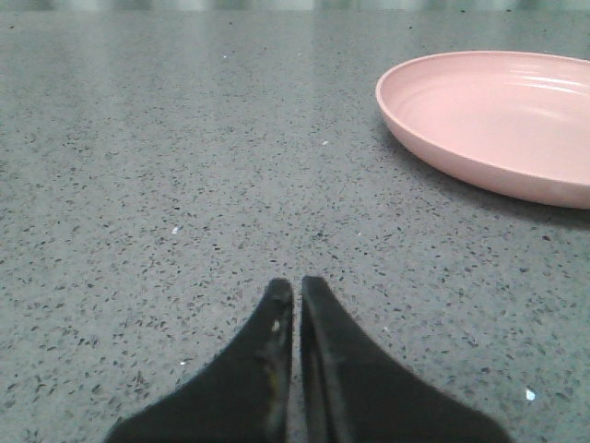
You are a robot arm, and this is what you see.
depth of the plate near (498,114)
Answer in m. Answer in a sentence. -> From the viewpoint of this photo, the plate near (498,114) is 0.324 meters away.
How far apart are the plate near (498,114) and the spot at (348,205) in real space, point to point (m)? Answer in a sentence. -> The estimated distance from the spot at (348,205) to the plate near (498,114) is 0.159 meters.
Distance of the spot at (175,198) from the lens (m)? Answer in a sentence. -> The distance from the camera to the spot at (175,198) comes out to 0.238 meters.
Please determine how far apart the spot at (379,333) and the spot at (447,380) are. Answer in m. Answer in a sentence. -> As the crow flies, the spot at (379,333) to the spot at (447,380) is 0.027 meters.
Tell me how far into the scene the spot at (112,376) sits, measured from the camera. Answer in m. Answer in a sentence. -> Seen from the camera, the spot at (112,376) lies at a depth of 0.151 meters.
